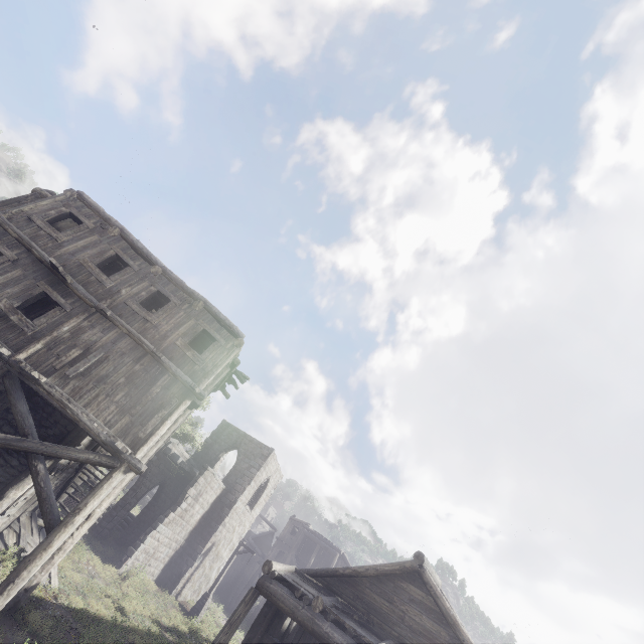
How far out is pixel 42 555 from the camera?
8.26 m

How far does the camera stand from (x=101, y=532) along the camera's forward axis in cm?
2031

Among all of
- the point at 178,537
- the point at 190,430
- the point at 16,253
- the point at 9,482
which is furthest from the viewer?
the point at 190,430

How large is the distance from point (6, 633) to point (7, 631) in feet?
1.73

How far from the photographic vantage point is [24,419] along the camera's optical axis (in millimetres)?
9383

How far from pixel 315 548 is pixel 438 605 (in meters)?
29.5

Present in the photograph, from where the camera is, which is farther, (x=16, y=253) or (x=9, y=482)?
(x=16, y=253)

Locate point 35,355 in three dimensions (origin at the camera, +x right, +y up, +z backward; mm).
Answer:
(-8905, -1049, -10016)

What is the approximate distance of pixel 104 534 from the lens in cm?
2058

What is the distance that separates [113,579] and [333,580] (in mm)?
13253

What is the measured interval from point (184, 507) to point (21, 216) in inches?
749

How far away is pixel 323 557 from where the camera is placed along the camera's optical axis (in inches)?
1469

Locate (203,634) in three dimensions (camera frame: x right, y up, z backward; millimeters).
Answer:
(-7872, -20801, -21438)

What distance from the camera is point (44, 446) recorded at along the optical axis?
923cm

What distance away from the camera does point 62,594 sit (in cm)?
1242

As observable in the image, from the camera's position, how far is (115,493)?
11.2 m

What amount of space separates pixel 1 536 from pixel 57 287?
9000 mm

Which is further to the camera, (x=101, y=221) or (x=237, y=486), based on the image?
(x=237, y=486)

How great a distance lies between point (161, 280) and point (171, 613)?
20433 millimetres

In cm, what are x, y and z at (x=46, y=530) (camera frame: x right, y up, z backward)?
(-738, -560, -863)

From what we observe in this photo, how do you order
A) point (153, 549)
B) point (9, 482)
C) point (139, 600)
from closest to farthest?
point (9, 482) → point (139, 600) → point (153, 549)

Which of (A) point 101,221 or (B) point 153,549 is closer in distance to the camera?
(A) point 101,221

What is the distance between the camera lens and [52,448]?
30.5ft
